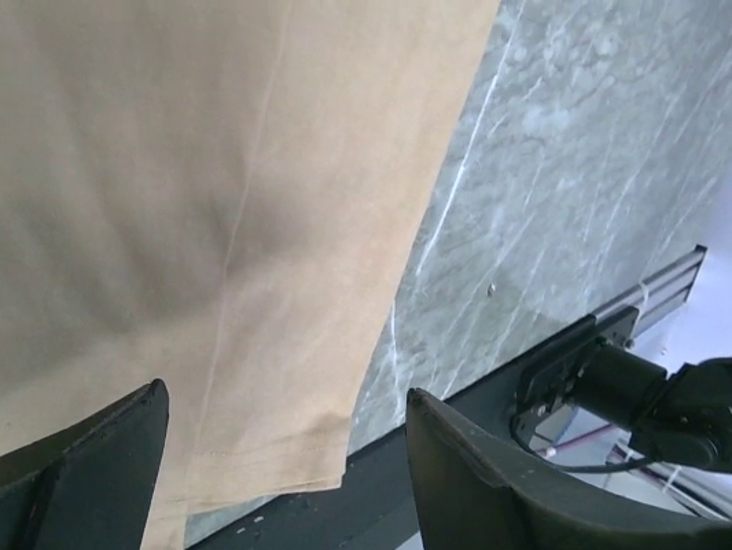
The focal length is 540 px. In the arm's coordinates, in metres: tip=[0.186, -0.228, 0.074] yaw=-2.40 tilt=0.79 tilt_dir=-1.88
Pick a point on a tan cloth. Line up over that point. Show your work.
Tan cloth: at (125, 191)
Going straight down, the gripper lands at: (171, 314)
Error right in the image ≈ -0.010 m
Error up in the image ≈ 0.046 m
Image right, in the arm's axes = (cos(yaw), sin(yaw)) = (cos(-2.40), sin(-2.40)) = (-0.737, -0.675)
Image up, in the arm's axes = (-sin(yaw), cos(yaw)) = (0.675, -0.737)
Move = error right × image right + error up × image up = -0.010 × (-0.737, -0.675) + 0.046 × (0.675, -0.737) = (0.038, -0.027) m
Target = tip + move = (0.186, -0.228) + (0.038, -0.027) = (0.224, -0.255) m
Length of the move = √(0.038² + (-0.027)²) = 0.047 m
Lined up already (within 0.02 m)? 0.047 ≥ 0.02, so no
